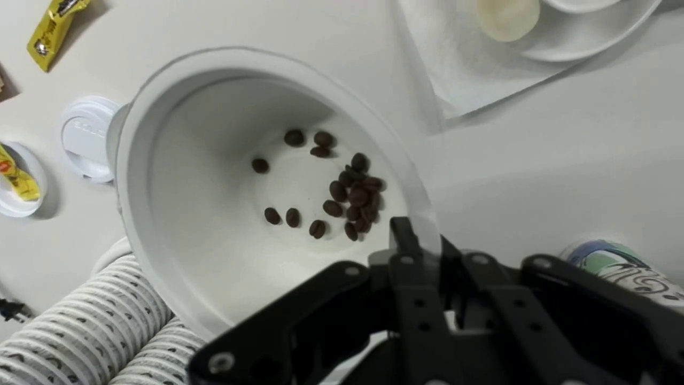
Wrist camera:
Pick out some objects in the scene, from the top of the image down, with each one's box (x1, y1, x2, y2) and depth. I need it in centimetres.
white plate: [510, 0, 661, 62], 26.9 cm
yellow sugar packet: [27, 0, 91, 72], 37.2 cm
white plastic lid: [58, 96, 120, 183], 38.2 cm
brown coffee bean: [284, 129, 305, 147], 20.3 cm
brown coffee bean: [314, 131, 335, 148], 19.8 cm
white plastic lid: [0, 142, 48, 218], 45.5 cm
brown coffee bean: [310, 147, 330, 158], 20.4 cm
brown coffee bean: [351, 153, 368, 172], 19.6 cm
brown coffee bean: [252, 158, 269, 174], 21.7 cm
brown coffee bean: [329, 181, 347, 202], 20.8 cm
brown coffee bean: [322, 200, 343, 218], 21.3 cm
brown coffee bean: [346, 206, 361, 221], 20.8 cm
brown coffee bean: [264, 207, 281, 225], 22.6 cm
brown coffee bean: [285, 208, 300, 228], 22.2 cm
brown coffee bean: [309, 220, 326, 239], 22.1 cm
brown coffee bean: [344, 222, 358, 241], 21.4 cm

